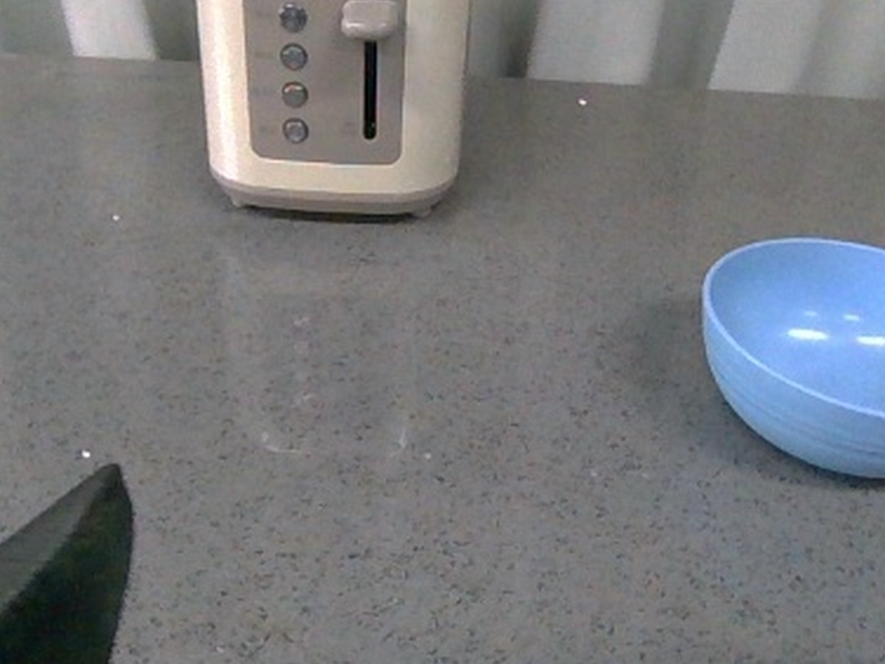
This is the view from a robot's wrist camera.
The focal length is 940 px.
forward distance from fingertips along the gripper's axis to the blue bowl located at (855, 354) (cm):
28.5
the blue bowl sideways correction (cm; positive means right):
+19.1
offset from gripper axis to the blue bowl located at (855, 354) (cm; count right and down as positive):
+19.1, +16.7
